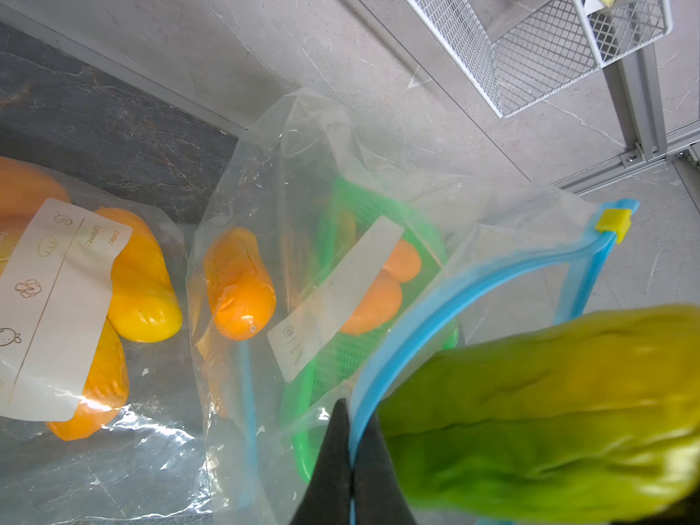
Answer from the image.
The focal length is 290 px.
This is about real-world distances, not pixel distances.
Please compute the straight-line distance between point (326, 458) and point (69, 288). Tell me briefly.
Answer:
About 231 mm, straight-line.
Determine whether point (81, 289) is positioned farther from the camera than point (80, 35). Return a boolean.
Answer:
False
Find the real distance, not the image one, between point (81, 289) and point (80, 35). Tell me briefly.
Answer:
Around 300 mm, point to point.
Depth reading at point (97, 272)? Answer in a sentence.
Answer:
I'd say 220 mm.
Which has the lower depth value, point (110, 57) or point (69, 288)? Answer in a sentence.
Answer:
Point (69, 288) is the nearer one.
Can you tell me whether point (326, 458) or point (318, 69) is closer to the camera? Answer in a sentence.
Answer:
Point (326, 458) is the nearer one.
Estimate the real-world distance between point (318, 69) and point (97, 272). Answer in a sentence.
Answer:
I get 323 mm.
